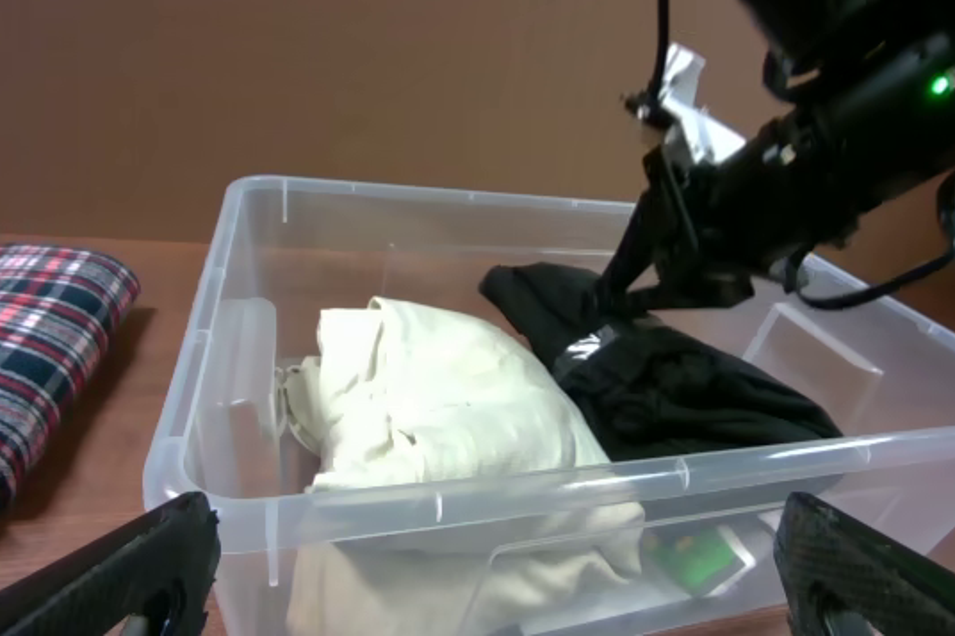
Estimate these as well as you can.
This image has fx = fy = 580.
[request] How far in the gripper's pointing direction does the black garment at column 672, row 398 lie beyond the fingertips?
a: 4.2 inches
b: 7.0 inches
[reply] b
[request] How far to the left or right of where the gripper is pointing is the plaid?
a: 11.1 inches right
b: 11.1 inches left
[reply] b
[request] How far ahead of your fingertips is the cream garment at column 426, row 403, counting only the way the gripper faces?
a: 6.8 inches
b: 3.1 inches
c: 14.8 inches
d: 1.5 inches
[reply] a
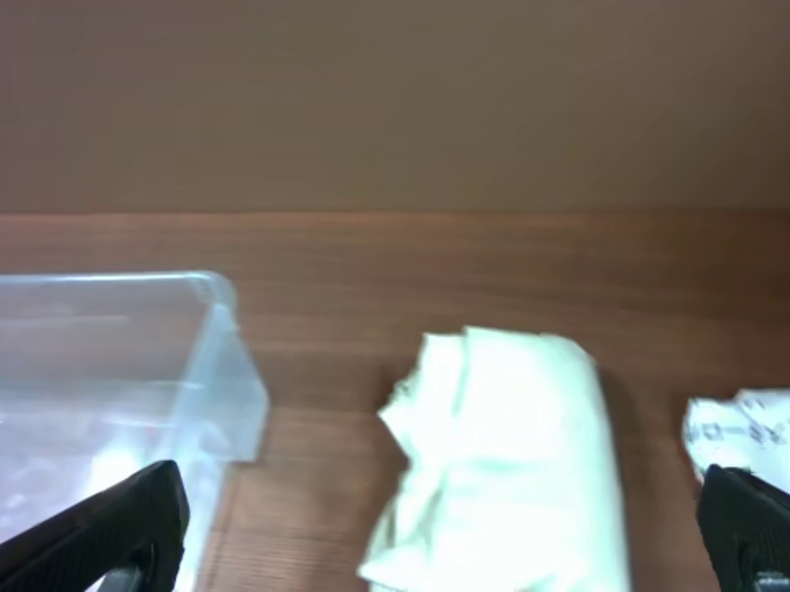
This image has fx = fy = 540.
[request] How far in the gripper's pointing direction does the cream garment at column 499, row 523 lie beyond the fingertips?
a: 25.0 inches
b: 12.5 inches
c: 50.0 inches
d: 6.2 inches
[reply] d
[request] How far to the left or right of where the gripper is pointing is the cream garment at column 499, row 523?
a: 1.0 inches right
b: 1.0 inches left
[reply] a
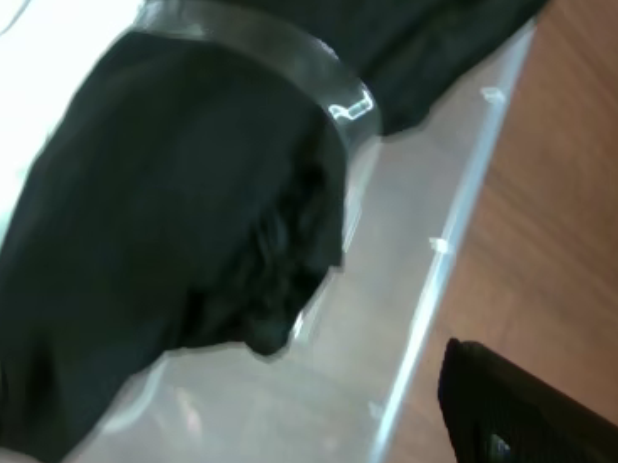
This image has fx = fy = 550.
[request] How far in the gripper's pointing direction does the black garment at column 170, row 250 lie beyond the fingertips?
a: 0.3 inches
b: 0.7 inches
c: 1.4 inches
d: 2.9 inches
[reply] c
[request] How far to the left or right of where the gripper is pointing is the black garment at column 170, row 250?
[reply] 0.6 inches left
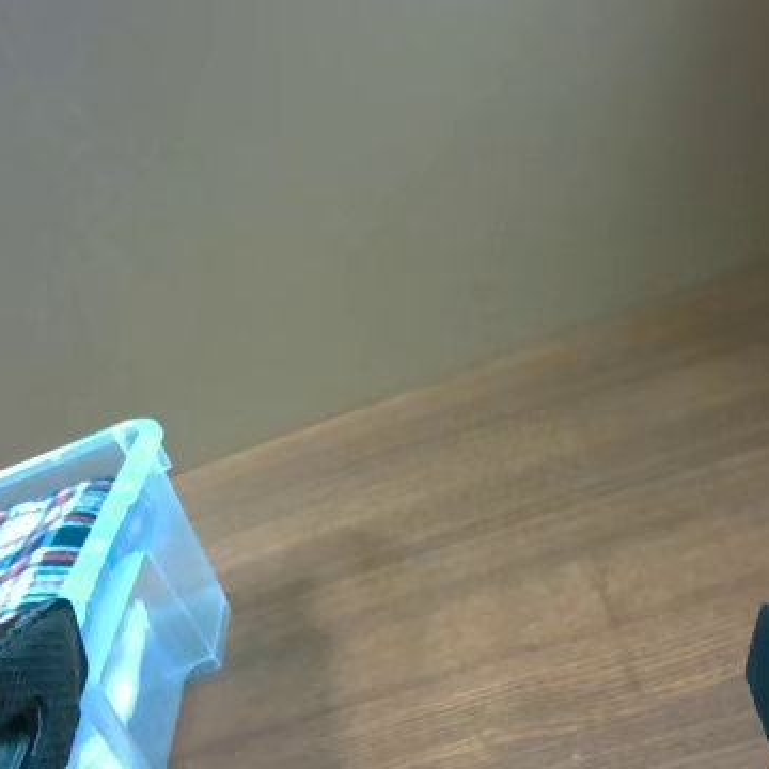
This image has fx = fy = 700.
[request] How far in the gripper's pointing direction does the container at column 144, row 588 lie beyond the fingertips?
a: 3.6 inches
b: 7.9 inches
[reply] b
[request] How far to the left or right of where the gripper is pointing is the container?
a: 5.8 inches right
b: 5.8 inches left
[reply] b
